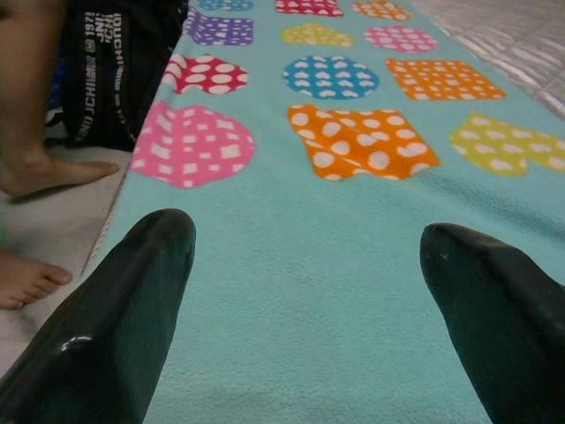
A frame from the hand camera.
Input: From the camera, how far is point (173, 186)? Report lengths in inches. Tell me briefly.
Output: Seen from the camera, point (173, 186) lies at a depth of 11.7 in.
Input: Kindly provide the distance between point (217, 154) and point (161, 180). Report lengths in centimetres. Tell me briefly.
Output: Straight-line distance, point (217, 154) to point (161, 180): 6.2 cm.
